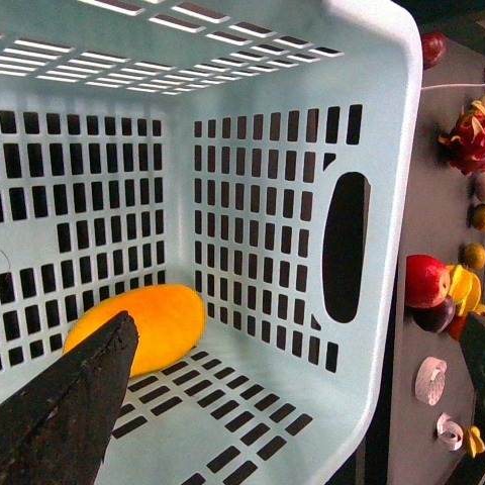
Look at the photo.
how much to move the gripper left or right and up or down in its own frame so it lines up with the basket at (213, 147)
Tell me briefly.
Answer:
Move 1.7 inches to the left and 1.0 inches down.
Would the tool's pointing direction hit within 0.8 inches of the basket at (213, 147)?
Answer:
no
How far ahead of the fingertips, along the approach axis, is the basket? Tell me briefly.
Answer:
Approximately 9.7 inches.
